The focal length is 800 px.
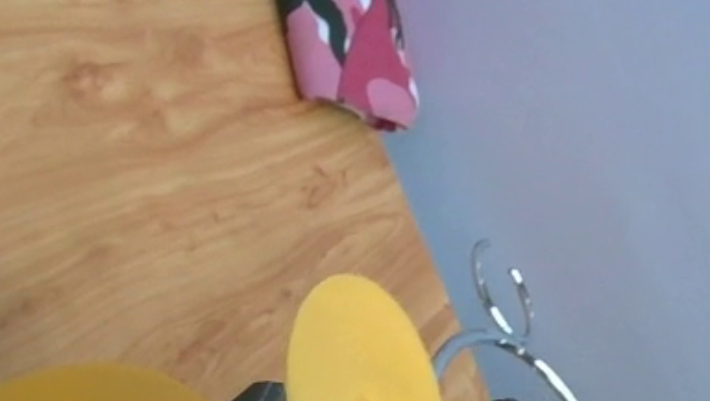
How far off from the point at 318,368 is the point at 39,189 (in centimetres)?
30.6

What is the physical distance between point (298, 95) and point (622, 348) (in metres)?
0.44

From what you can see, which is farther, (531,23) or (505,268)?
(505,268)

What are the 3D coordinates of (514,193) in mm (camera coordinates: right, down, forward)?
(172, -7, 856)

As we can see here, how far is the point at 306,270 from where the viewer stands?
638 millimetres

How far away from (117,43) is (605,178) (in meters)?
0.50

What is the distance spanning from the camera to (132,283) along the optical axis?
0.48 metres

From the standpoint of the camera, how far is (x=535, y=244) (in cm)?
86.0

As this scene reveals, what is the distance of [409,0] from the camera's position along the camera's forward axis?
0.86 meters

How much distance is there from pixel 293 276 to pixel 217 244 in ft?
0.27

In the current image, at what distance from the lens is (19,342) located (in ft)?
1.32

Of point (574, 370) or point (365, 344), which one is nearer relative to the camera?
point (365, 344)

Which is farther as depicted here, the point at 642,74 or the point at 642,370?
the point at 642,370

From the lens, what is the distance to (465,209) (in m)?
0.88

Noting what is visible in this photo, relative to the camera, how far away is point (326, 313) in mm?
203

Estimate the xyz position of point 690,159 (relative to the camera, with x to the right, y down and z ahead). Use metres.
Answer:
(0.327, -0.039, 0.773)

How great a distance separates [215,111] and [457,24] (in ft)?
1.10

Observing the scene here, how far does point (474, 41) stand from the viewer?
84.0cm

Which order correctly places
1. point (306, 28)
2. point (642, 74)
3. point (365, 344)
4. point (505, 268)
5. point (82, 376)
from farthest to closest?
point (505, 268), point (642, 74), point (306, 28), point (82, 376), point (365, 344)

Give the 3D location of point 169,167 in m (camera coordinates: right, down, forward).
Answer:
(-0.123, -0.021, 0.543)

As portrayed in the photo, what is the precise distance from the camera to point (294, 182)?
0.67 metres

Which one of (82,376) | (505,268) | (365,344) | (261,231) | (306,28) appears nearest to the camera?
(365,344)

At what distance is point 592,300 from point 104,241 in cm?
55.6
